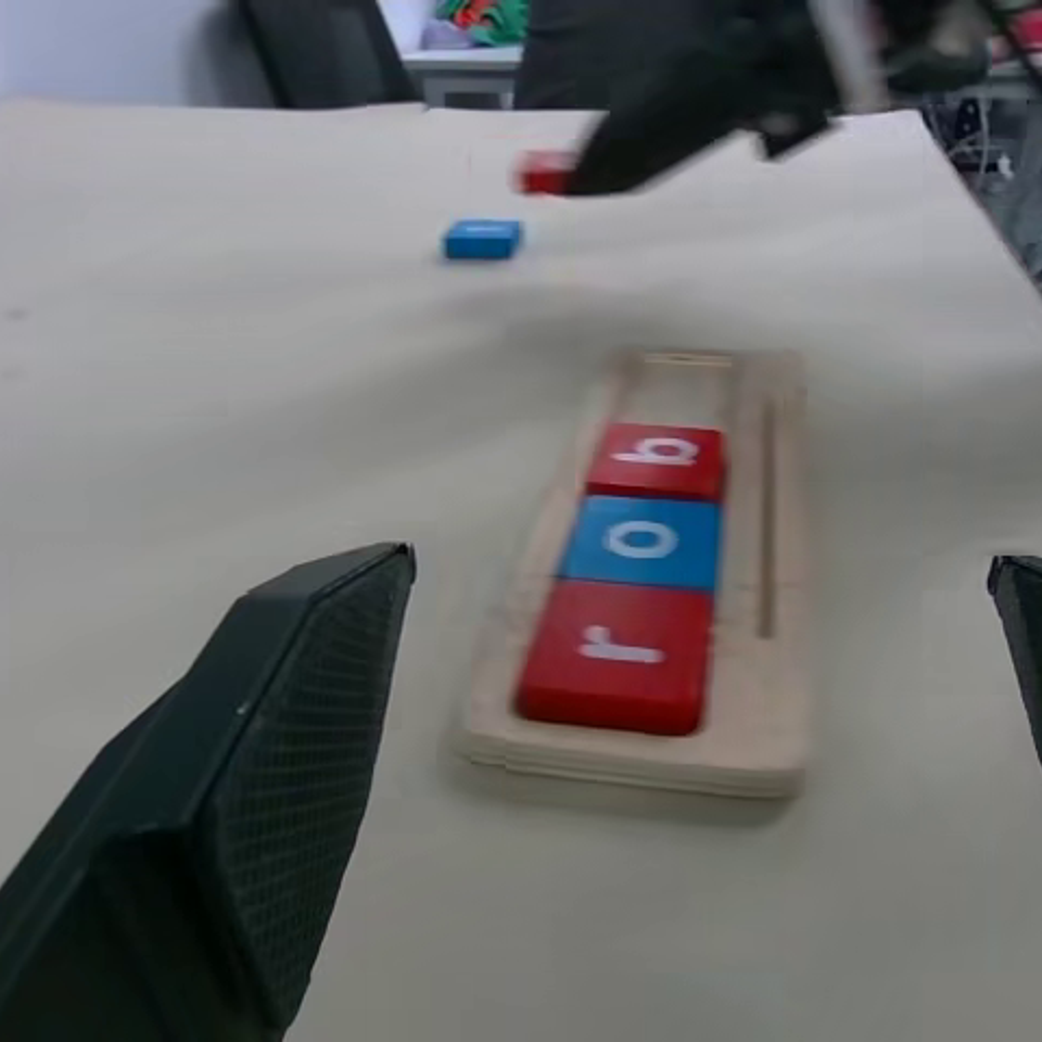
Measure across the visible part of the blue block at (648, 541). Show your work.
Real span ≈ 3.0 cm
Opposite edges: (572, 534), (717, 548)
Apparent span = sqrt((717 - 572)^2 + (548 - 534)^2) = 146 px
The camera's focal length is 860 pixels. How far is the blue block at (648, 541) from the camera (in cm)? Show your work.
Depth = focal length * real span / apparent span = 860 * 3.0 / 146 = 17.7 cm
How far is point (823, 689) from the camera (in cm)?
16.3
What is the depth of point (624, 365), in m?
0.263
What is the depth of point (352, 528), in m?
0.203
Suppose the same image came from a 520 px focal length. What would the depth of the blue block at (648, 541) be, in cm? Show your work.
Depth = focal length * real span / apparent span = 520 * 3.0 / 146 = 10.7 cm
